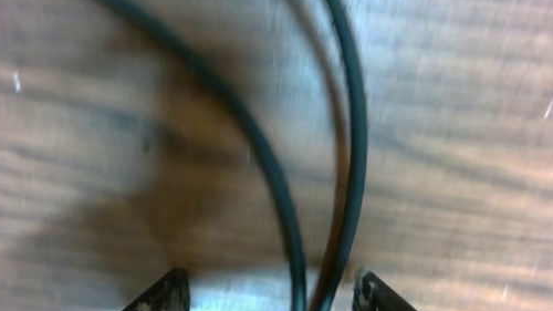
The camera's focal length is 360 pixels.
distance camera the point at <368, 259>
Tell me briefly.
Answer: Close to 4.0 inches.
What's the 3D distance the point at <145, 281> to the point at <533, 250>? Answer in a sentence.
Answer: My estimate is 4.5 inches.
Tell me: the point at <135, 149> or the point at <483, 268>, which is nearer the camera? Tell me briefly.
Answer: Closer: the point at <135, 149>
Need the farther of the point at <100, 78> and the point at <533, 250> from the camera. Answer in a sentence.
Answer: That would be the point at <533, 250>.
